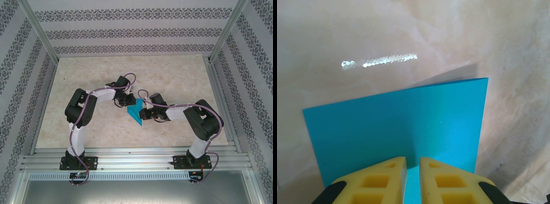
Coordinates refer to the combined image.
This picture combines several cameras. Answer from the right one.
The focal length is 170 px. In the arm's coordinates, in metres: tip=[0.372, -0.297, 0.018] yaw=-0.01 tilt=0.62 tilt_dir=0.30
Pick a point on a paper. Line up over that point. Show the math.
Paper: at (397, 128)
Where the gripper would land: (410, 163)
Gap right in the picture ≈ -0.008 m
Gap up in the picture ≈ 0.023 m
Picture right, in the arm's axes = (cos(yaw), sin(yaw)) = (cos(-0.01), sin(-0.01)) = (1.000, -0.010)
Picture up, in the arm's axes = (-sin(yaw), cos(yaw)) = (0.010, 1.000)
Move = gap right × picture right + gap up × picture up = -0.008 × (1.000, -0.010) + 0.023 × (0.010, 1.000) = (-0.008, 0.023) m
Goal = tip + move = (0.372, -0.297) + (-0.008, 0.023) = (0.364, -0.274) m
Length of the move = √((-0.008)² + 0.023²) = 0.024 m
Lined up already (within 0.02 m)? 0.024 ≥ 0.02, so no
